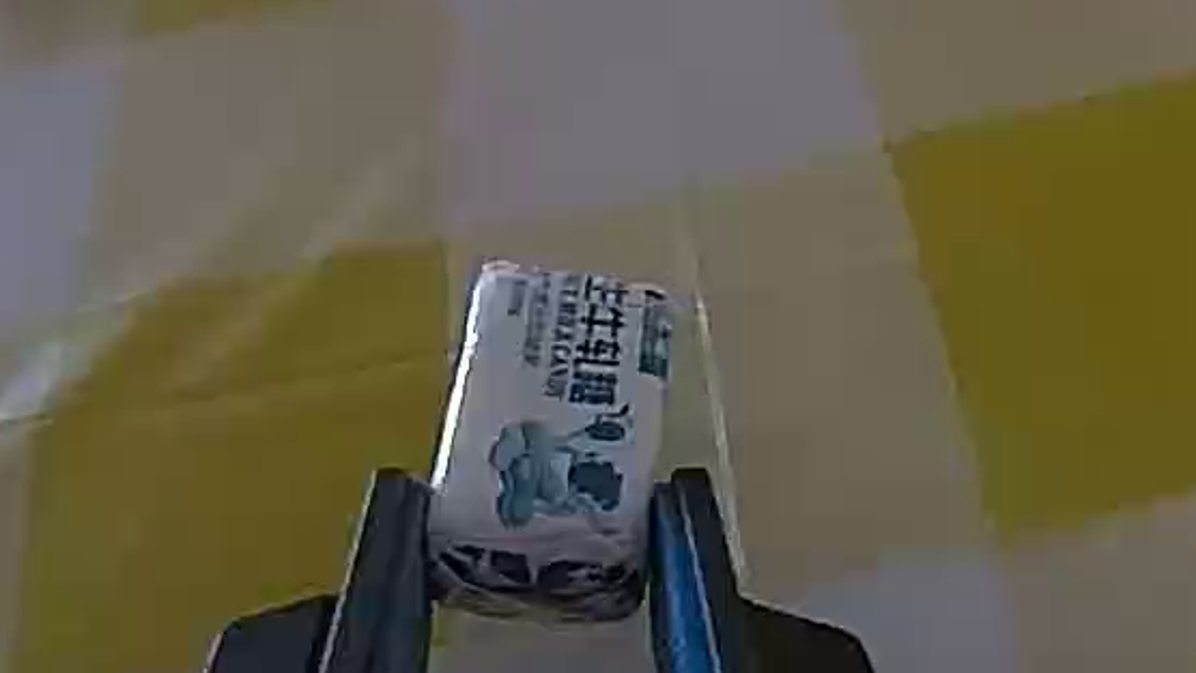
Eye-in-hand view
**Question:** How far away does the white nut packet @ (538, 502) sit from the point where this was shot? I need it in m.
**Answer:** 0.110 m

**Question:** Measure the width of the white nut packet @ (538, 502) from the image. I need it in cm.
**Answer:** 1.9 cm

